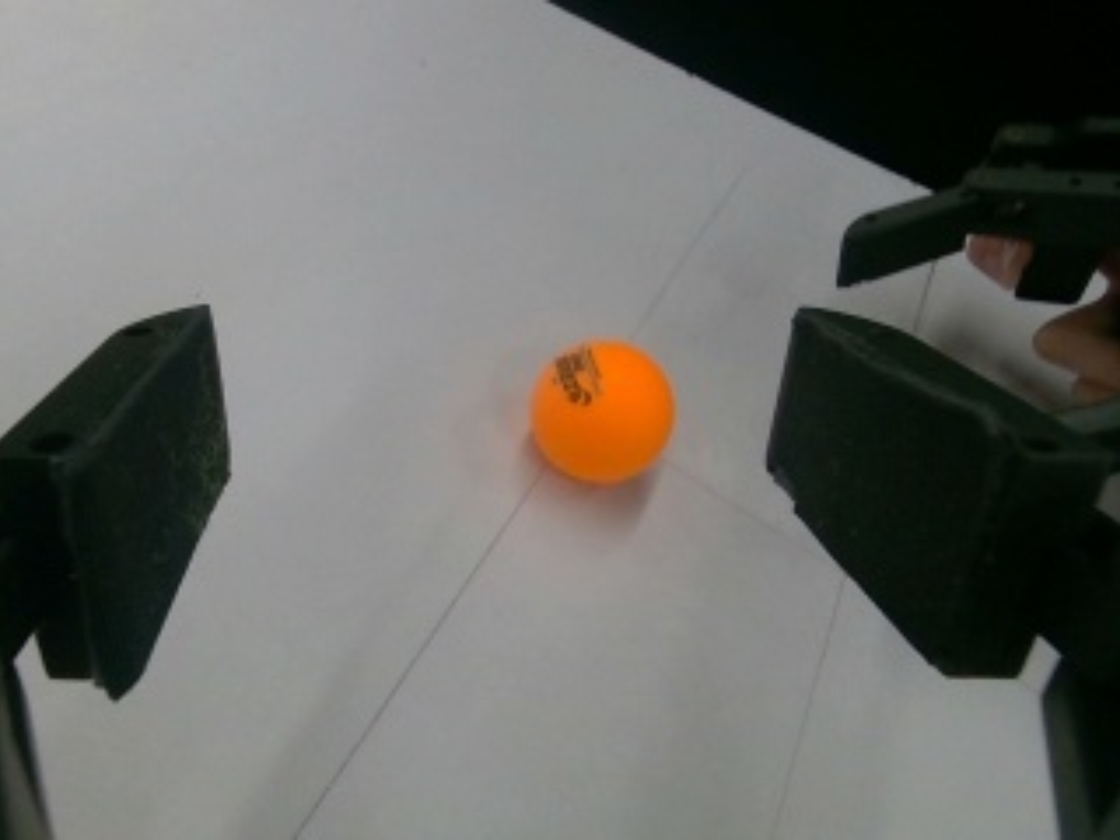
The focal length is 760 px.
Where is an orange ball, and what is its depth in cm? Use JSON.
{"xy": [603, 393], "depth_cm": 19.9}
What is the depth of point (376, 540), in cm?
20.0
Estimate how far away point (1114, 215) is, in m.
0.226
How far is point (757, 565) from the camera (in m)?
0.223
